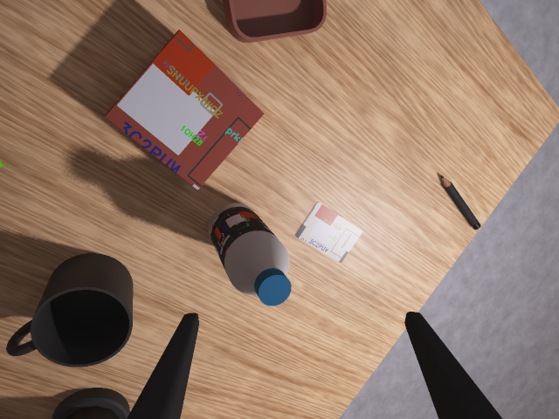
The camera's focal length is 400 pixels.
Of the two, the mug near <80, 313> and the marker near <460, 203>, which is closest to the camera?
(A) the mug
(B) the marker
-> A
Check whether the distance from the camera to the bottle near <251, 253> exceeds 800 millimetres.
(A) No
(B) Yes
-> A
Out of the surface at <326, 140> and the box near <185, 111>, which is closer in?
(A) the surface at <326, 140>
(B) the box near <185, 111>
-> B
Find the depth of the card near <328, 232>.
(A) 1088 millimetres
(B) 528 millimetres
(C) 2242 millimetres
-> B
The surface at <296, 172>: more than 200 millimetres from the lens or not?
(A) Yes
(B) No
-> A
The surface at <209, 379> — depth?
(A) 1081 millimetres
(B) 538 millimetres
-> B
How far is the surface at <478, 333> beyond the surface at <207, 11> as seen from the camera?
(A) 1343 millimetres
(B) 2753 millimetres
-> A
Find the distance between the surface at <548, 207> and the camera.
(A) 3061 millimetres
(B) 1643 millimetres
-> B
